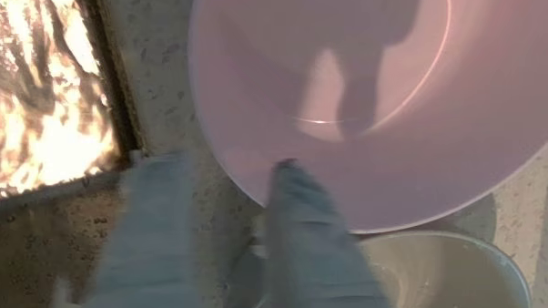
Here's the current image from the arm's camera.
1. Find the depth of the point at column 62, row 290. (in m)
0.361 m
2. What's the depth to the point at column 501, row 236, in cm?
27.2 cm
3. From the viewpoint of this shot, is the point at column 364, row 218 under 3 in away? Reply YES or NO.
NO
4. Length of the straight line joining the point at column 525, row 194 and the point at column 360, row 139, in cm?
8.7 cm
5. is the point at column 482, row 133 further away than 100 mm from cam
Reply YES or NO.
YES
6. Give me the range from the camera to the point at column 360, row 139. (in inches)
8.9 in
